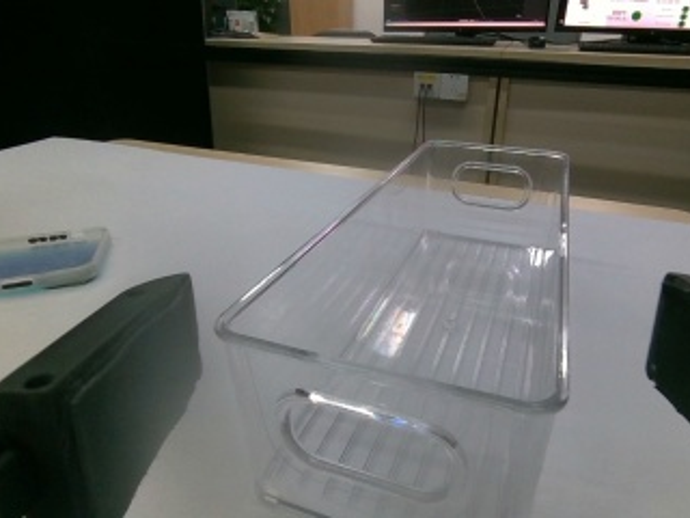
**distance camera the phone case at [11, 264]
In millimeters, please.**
340

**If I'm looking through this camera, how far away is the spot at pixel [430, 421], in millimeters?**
121

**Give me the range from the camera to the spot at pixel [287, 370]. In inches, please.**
5.2

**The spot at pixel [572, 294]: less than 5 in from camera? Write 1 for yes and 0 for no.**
0

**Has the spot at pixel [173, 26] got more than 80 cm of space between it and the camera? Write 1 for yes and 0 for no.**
1

